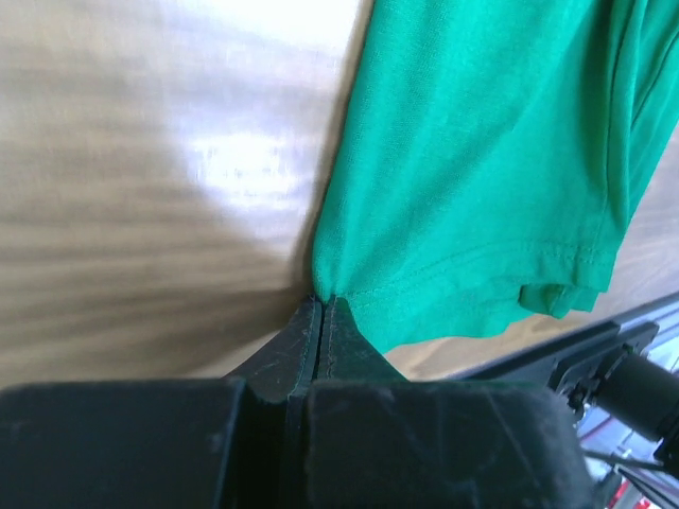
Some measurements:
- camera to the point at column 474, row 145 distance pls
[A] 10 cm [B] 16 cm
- B
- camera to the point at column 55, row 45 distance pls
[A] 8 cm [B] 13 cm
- A
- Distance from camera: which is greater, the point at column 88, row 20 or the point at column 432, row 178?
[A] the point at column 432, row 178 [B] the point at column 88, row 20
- A
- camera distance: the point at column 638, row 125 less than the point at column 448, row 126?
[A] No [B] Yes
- A
